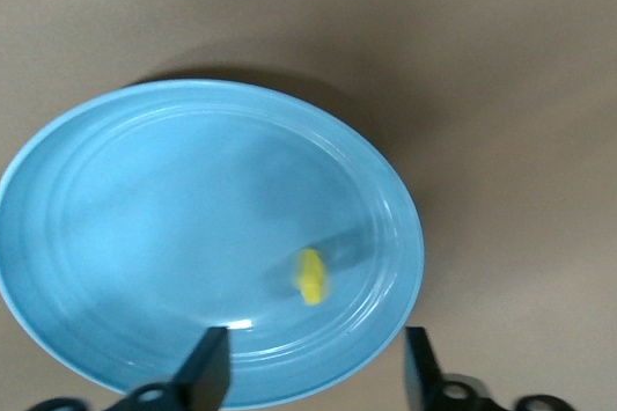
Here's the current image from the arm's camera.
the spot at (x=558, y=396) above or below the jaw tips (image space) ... below
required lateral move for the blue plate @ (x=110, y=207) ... left
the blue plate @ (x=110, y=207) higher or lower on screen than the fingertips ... higher
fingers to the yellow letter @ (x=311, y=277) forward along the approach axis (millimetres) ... 73
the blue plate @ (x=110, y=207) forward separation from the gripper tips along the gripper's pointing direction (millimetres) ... 52
